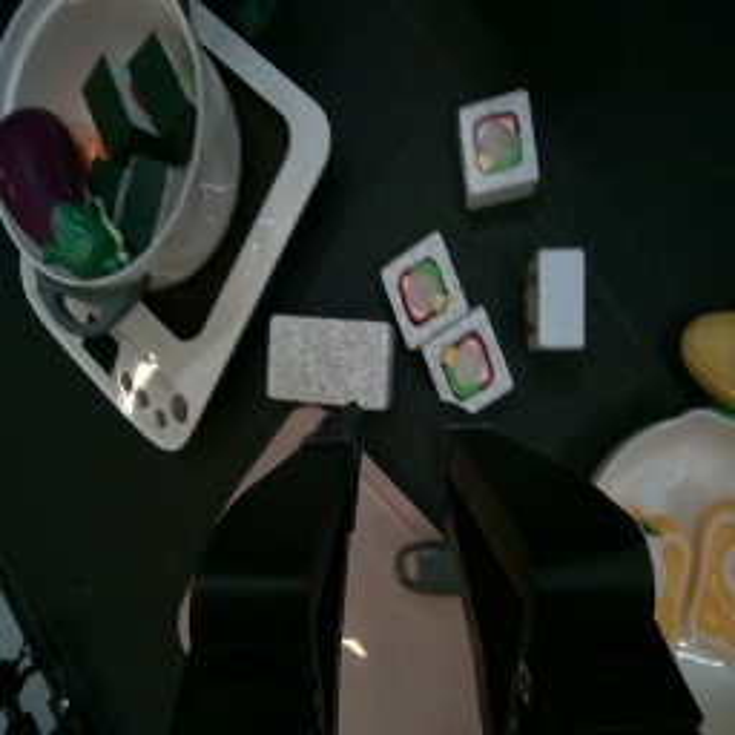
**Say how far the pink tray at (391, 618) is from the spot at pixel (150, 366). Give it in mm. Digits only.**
181

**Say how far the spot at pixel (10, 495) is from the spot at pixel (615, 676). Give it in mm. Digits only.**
390

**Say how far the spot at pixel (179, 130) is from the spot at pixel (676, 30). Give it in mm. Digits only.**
269

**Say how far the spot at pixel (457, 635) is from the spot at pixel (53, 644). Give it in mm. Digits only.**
276

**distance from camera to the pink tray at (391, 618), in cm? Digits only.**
26.2

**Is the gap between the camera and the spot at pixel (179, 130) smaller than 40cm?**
yes

